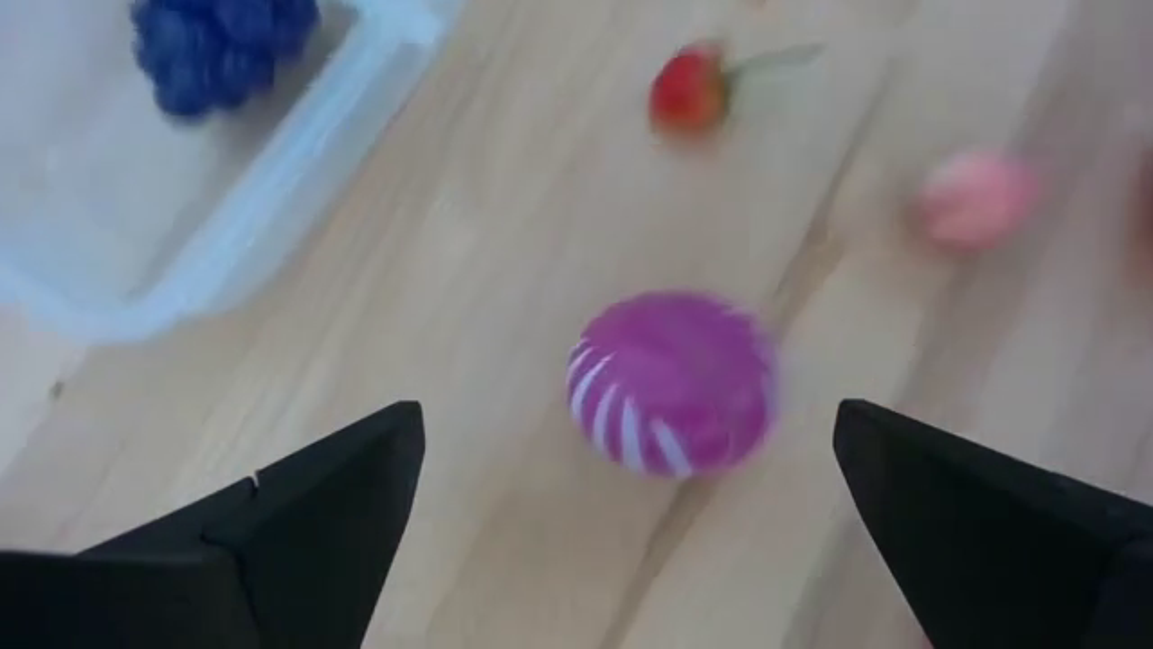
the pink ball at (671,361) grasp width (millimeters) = 52
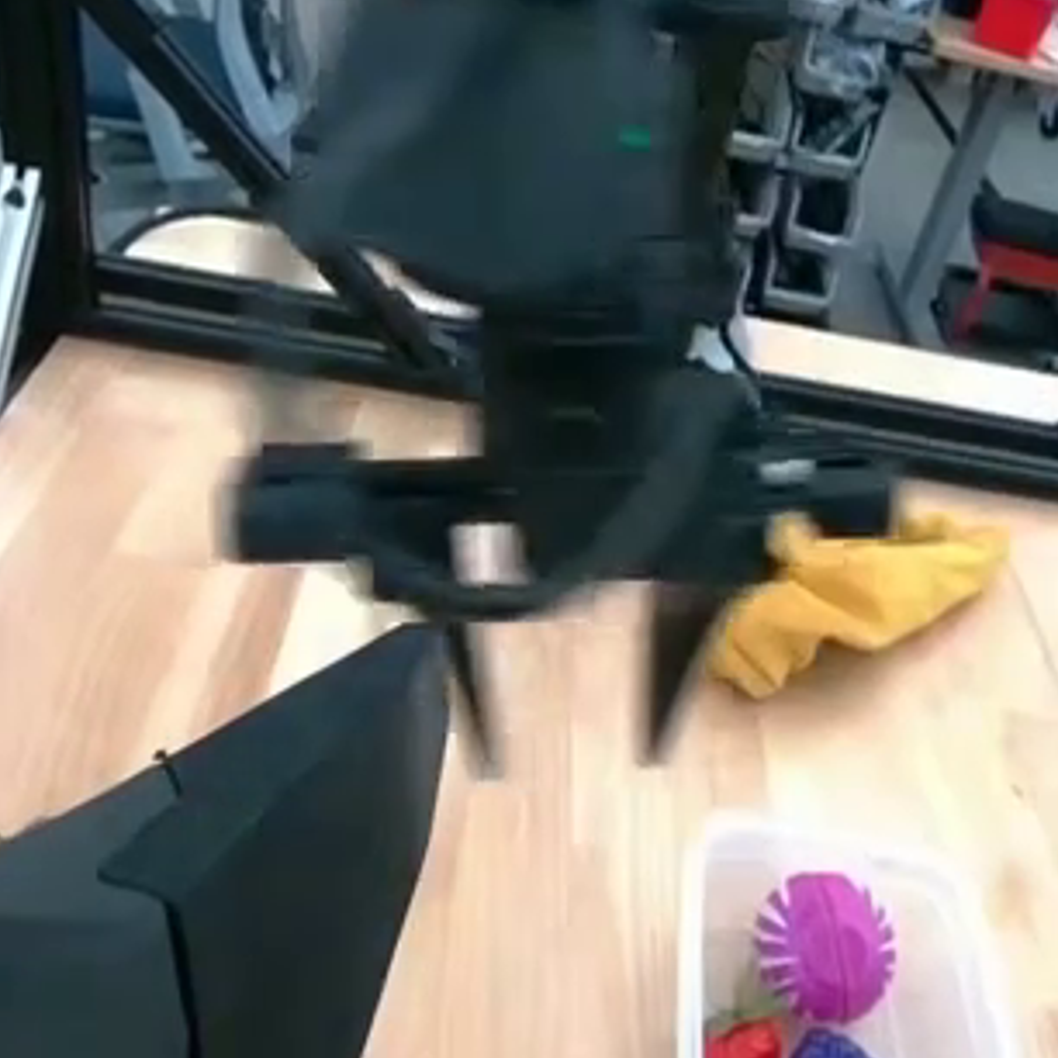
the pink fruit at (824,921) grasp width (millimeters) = 53
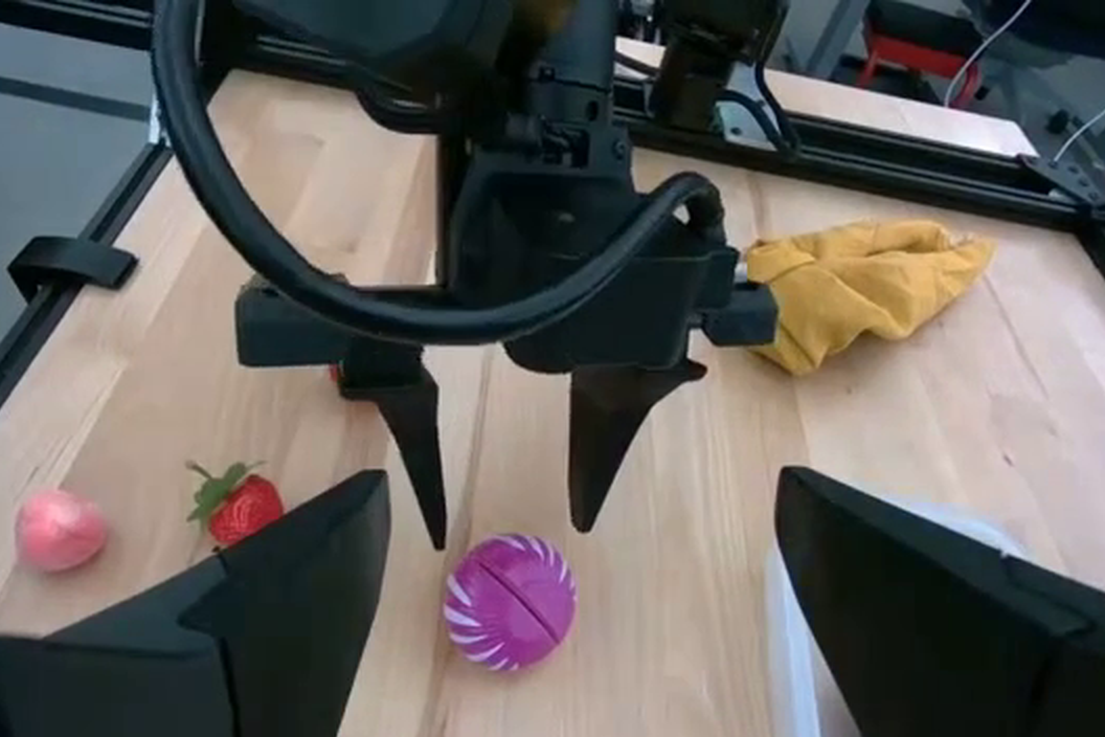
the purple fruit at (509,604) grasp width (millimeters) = 54
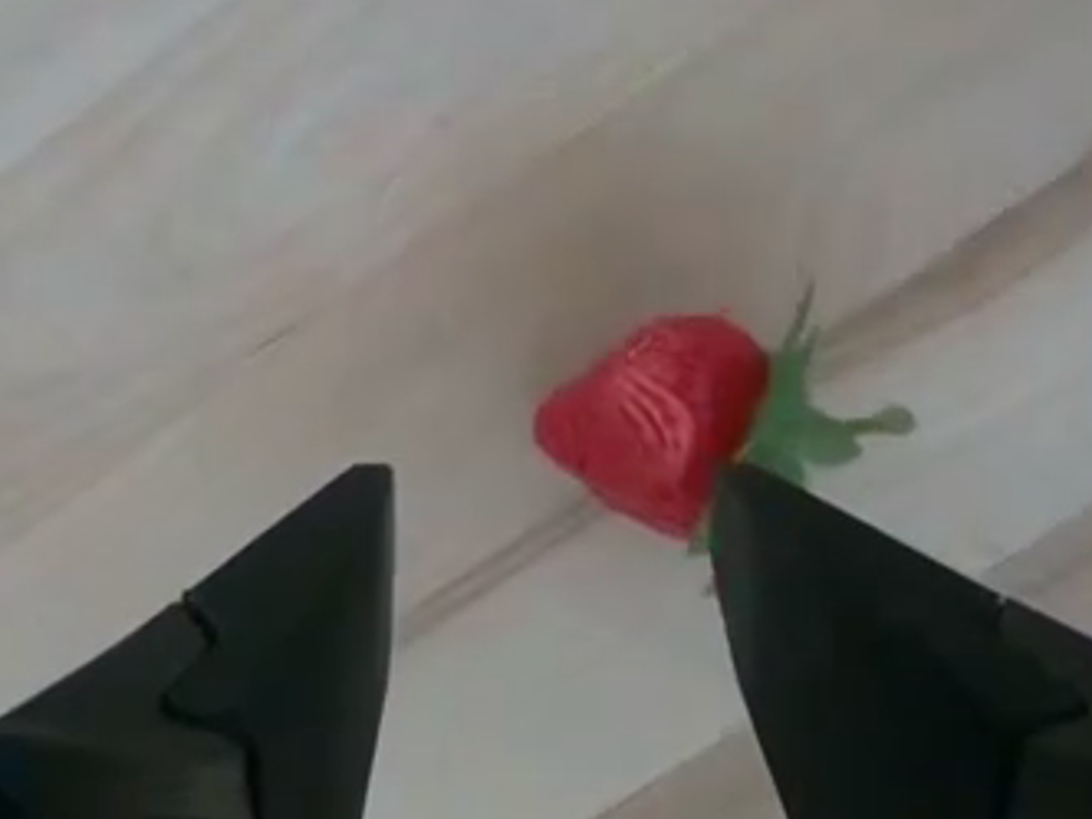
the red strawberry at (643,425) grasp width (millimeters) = 23
